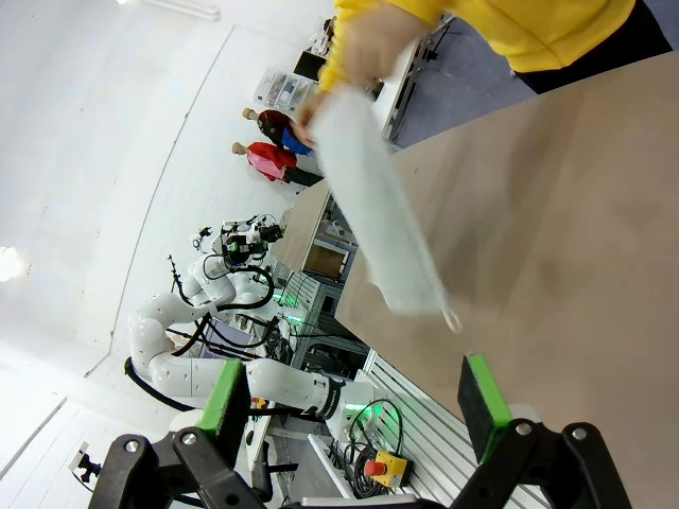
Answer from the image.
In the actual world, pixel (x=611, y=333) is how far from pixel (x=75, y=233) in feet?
17.7 ft.
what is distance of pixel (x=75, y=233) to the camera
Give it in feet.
13.8 ft.
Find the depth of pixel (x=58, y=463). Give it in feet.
7.2 ft.
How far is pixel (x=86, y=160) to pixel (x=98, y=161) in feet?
0.6 ft.
